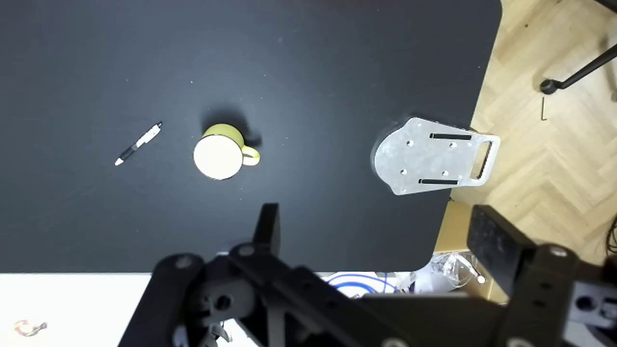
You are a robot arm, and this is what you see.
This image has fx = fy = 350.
> If the silver plate seen at (x=426, y=158) were shoved to the left across the picture, would it head toward the middle or the edge?
The middle
> Does dragging the silver plate seen at (x=426, y=158) rightward take it away from the middle of the image?
Yes
